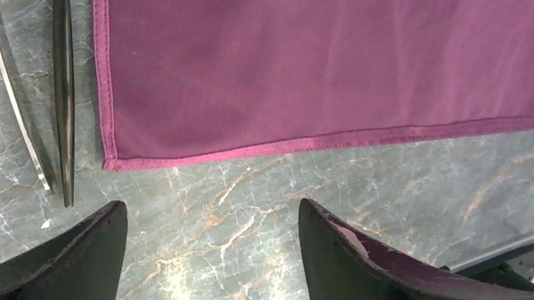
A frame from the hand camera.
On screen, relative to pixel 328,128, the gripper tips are lower.
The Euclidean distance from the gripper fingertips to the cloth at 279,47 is 5 inches.
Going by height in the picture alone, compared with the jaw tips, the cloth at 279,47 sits higher.
